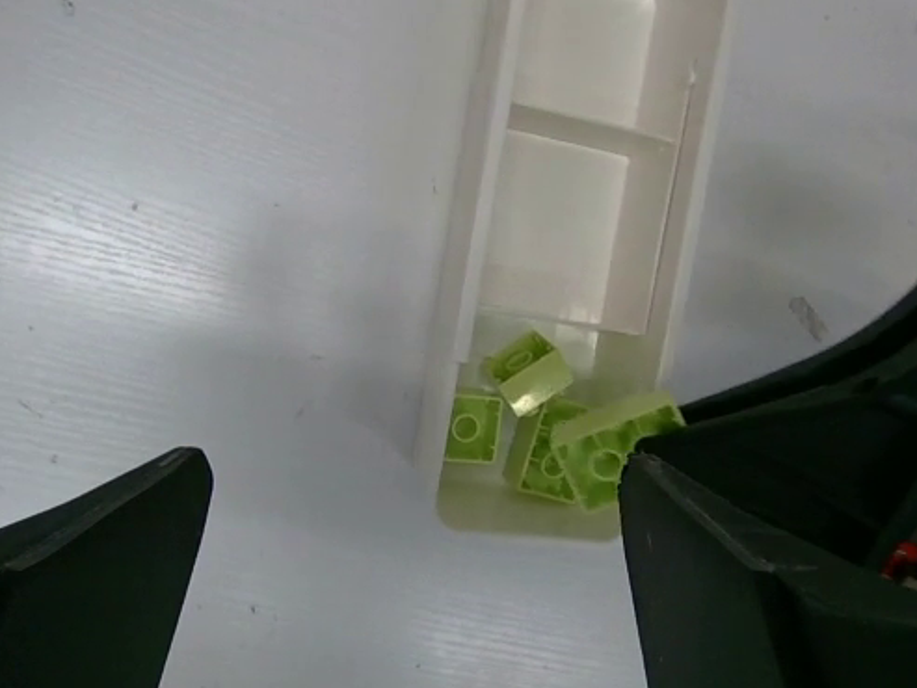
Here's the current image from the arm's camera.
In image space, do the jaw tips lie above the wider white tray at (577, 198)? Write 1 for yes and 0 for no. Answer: 0
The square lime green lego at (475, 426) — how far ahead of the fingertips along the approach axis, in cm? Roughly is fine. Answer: 12
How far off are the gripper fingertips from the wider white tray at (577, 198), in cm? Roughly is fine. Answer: 25
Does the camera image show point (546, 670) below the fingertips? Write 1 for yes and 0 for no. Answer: 1
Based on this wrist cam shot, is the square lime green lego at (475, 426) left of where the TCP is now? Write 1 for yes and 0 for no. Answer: 0
